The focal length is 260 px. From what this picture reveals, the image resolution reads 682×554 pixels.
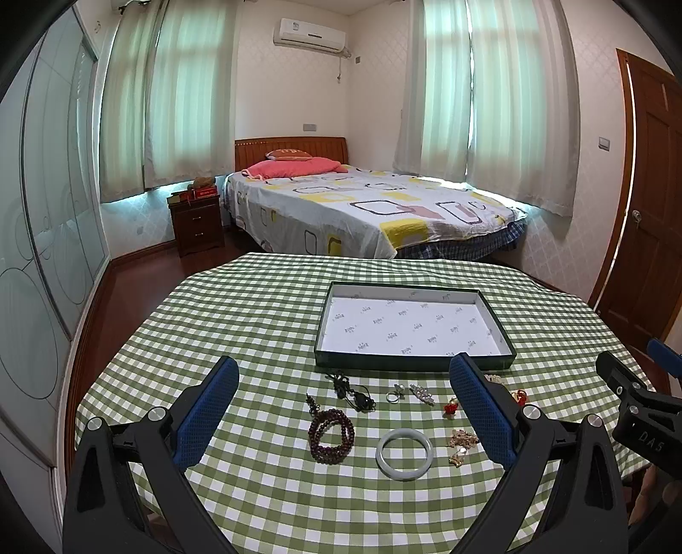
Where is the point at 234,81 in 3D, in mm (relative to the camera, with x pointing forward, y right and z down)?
(1729, -1033, -1915)

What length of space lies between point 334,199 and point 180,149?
1.829 meters

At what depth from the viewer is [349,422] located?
0.302 metres

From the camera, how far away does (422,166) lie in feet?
6.715

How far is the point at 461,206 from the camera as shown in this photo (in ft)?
4.284

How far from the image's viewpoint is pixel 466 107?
154.9 centimetres

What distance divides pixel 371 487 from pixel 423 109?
243.1 cm

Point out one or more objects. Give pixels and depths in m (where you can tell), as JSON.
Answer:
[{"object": "dark green tray", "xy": [328, 315]}, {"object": "ring", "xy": [392, 396]}, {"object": "bed", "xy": [362, 213], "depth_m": 0.919}, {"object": "green checked cloth", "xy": [256, 307], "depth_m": 0.524}, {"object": "nightstand", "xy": [196, 222], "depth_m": 1.940}, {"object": "dark bead bracelet", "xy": [332, 435]}]

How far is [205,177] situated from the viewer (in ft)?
6.362

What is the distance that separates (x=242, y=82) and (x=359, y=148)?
1543 mm

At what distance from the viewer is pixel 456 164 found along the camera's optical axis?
181.3cm

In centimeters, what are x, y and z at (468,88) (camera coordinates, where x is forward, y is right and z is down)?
(145.9, 97.8, -156.1)

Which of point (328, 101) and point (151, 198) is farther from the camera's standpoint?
point (328, 101)

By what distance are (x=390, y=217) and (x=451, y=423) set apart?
2.483ft

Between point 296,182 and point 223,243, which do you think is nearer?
point 296,182

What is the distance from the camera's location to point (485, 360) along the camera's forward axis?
35.9cm

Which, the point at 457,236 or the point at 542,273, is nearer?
the point at 457,236

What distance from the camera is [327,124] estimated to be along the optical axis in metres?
2.688
